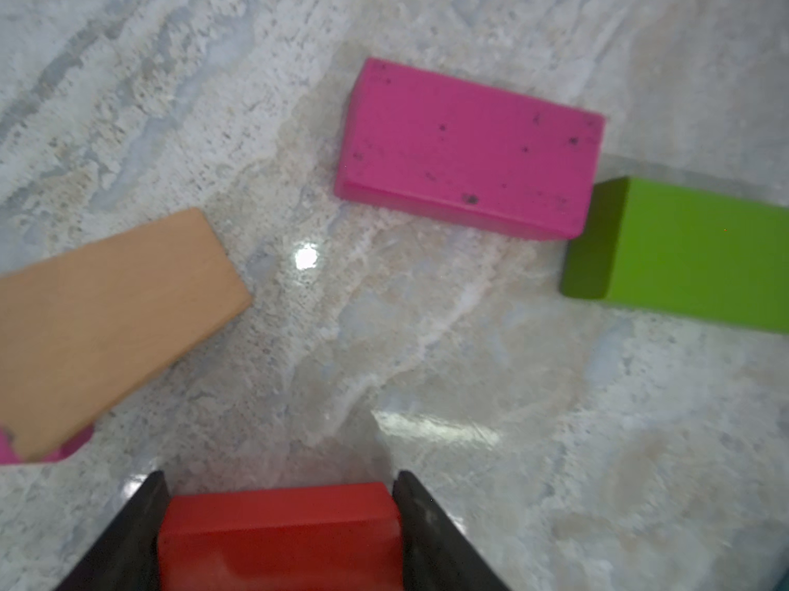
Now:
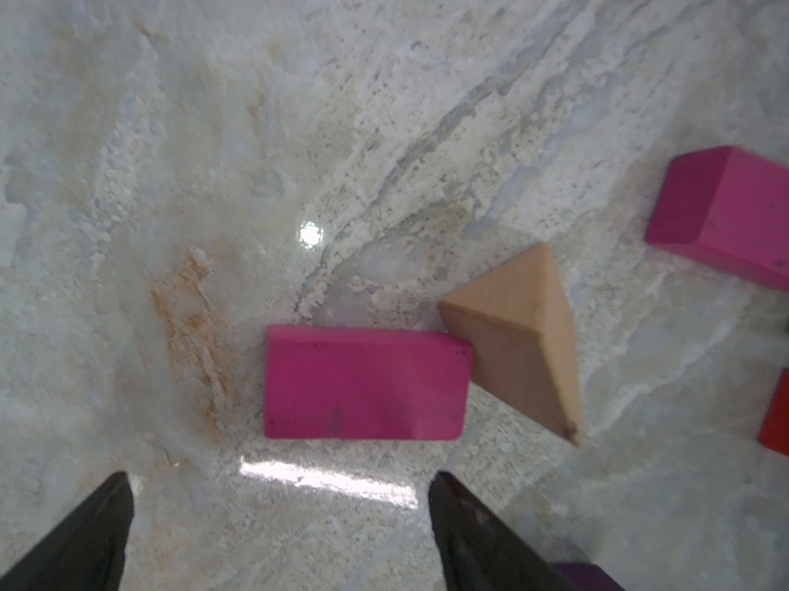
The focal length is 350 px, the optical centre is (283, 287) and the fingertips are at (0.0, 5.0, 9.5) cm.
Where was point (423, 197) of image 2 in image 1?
[32, 167]
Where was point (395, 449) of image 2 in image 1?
[45, 477]
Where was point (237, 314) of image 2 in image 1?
out of view
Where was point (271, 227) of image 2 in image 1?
out of view
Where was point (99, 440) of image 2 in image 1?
out of view
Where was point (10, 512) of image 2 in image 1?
out of view
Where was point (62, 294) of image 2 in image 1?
out of view
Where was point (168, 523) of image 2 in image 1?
out of view
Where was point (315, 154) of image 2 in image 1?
out of view
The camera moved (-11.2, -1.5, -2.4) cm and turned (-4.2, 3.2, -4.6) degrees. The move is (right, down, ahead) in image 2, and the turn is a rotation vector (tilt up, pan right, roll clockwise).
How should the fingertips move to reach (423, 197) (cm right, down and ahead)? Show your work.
In image 1: (32, 167)
Lens distortion: small
Corrected for the turn = (32, 167) rotated by (4.2, -3.2, 4.6) degrees = (5, 109)
Parallax in x = 5 - 423 = -418 px
Pixels from centre = 5 - 283 = -278 px
Depth = (focal length * move right - pixels from centre * move ahead) / parallax = (350 * (-11.2) - (-278) * (-2.4)) / (-418) = (-3920 - 667.2) / (-418) = -4587.2 / (-418) = 11.0 cm
Right of the camera = (x - centre x) * depth / focal length = (423 - 283) * 11.0 / 350 = 4.4 cm
Down from the camera = (y - centre y) * depth / focal length = (197 - 287) * 11.0 / 350 = -2.8 cm
From the fingertips = (right, down, depth) - fingertips = (4.4, -2.8, 11.0) - (0.0, 5.0, 9.5) = (4.4, -7.8, 1.5) cm
Between the fingers? no
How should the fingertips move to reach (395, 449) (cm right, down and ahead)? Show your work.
In image 1: (45, 477)
Lens distortion: small
Corrected for the turn = (45, 477) rotated by (4.2, -3.2, 4.6) degrees = (11, 432)
Parallax in x = 11 - 395 = -384 px
Pixels from centre = 11 - 283 = -272 px
Depth = (focal length * move right - pixels from centre * move ahead) / parallax = (350 * (-11.2) - (-272) * (-2.4)) / (-384) = (-3920 - 652.8) / (-384) = -4572.8 / (-384) = 11.9 cm
Right of the camera: about 3.8 cm
Down from the camera: about 5.2 cm
From the fingertips = (right, down, depth) - fingertips = (3.8, 5.2, 11.9) - (0.0, 5.0, 9.5) = (3.8, 0.2, 2.4) cm
Between the fingers? no
